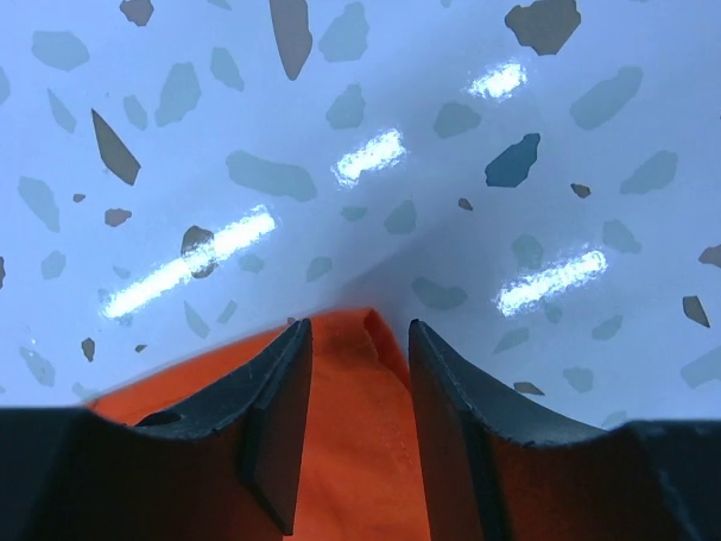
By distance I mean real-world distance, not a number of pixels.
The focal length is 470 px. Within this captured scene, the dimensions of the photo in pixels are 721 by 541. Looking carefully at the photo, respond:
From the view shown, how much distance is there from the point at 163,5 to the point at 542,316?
15.7 cm

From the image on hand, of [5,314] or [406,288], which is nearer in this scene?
[406,288]

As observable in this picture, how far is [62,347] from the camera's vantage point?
0.188 m

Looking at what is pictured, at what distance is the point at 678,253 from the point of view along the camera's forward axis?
5.57 inches

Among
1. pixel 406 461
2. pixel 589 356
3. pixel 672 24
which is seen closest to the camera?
pixel 672 24

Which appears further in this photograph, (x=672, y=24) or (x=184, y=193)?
(x=184, y=193)

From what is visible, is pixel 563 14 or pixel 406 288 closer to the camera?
pixel 563 14

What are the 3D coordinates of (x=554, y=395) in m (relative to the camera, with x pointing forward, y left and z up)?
(0.160, -0.067, -0.043)

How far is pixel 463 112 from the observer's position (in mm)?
141

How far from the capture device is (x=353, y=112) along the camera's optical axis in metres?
0.146

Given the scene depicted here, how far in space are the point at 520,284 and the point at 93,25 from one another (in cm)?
16.3

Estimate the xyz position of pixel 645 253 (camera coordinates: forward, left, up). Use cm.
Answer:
(14.3, -8.8, 0.5)

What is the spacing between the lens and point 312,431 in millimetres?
175

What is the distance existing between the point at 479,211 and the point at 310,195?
0.180 feet

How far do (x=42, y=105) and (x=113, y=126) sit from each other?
27mm

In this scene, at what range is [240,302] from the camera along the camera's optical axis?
170 mm

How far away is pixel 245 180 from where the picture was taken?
15.7cm

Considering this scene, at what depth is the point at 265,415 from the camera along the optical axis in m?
0.080

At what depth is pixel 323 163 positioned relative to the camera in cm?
15.2

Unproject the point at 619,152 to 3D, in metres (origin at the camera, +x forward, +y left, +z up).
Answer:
(0.137, -0.076, 0.035)

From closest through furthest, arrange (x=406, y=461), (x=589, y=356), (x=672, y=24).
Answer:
(x=672, y=24) < (x=589, y=356) < (x=406, y=461)

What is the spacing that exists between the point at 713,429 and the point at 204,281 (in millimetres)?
160

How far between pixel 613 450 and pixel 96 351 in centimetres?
19.7
